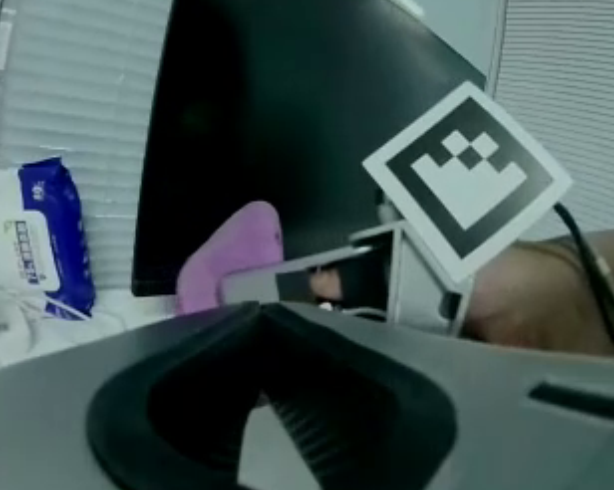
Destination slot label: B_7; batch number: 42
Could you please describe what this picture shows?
A close-up view from a gripper camera shows a large dark screen, a pinkish-purple object, a blue and white package, a black and white square marker and part of someone's bare skin, with blinds behind them.
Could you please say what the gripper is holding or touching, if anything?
I can't tell for certain whether the gripper is holding or touching anything in this view.
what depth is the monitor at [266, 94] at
about 252 mm
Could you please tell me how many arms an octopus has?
An octopus has eight arms.
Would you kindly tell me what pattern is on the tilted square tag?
It has a blocky black and white pattern with a black border inside a white edge.
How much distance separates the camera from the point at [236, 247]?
about 208 mm
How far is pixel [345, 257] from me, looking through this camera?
about 144 mm
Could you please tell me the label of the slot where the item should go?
B_7
